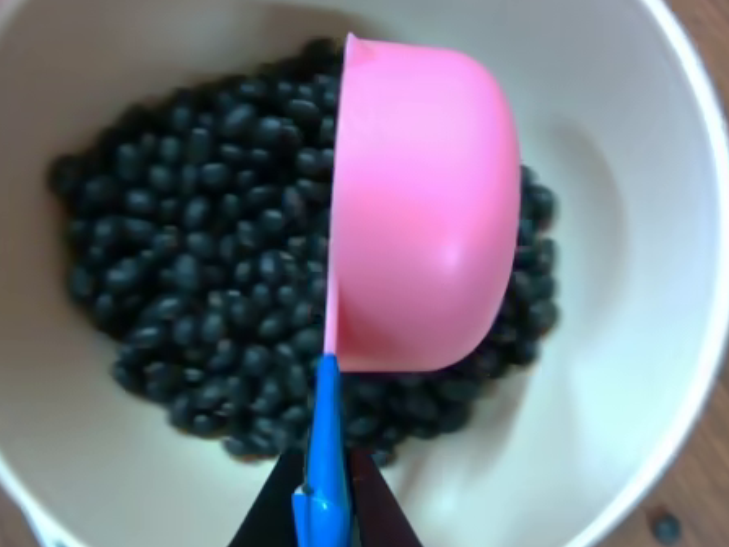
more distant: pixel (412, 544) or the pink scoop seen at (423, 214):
The pink scoop seen at (423, 214).
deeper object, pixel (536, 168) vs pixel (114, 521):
Pixel (536, 168).
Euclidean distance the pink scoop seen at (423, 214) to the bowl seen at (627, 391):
62 millimeters.
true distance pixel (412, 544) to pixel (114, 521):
81 millimeters.
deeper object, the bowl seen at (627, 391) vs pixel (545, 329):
Pixel (545, 329).
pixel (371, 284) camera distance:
104 millimeters.
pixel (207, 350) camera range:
147 millimeters.
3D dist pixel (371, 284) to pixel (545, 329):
75 millimeters.
